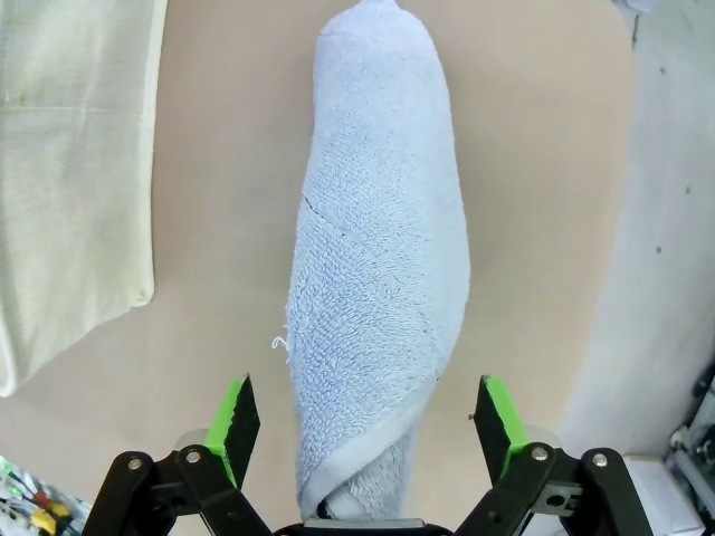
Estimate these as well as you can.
Prompt: Could you estimate how far the spot at (473, 287) is from the camera, in cm? Just the number.
Response: 26.5

Prompt: Could you estimate how far the spot at (668, 218) is from the camera, in cm? Just the number.
Response: 107.8

Prompt: Could you estimate how far the spot at (19, 407) is from the camera, in cm? Just the number.
Response: 35.9

Prompt: Could you estimate how far the spot at (189, 471) is from the camera, in cm? Just the number.
Response: 8.8

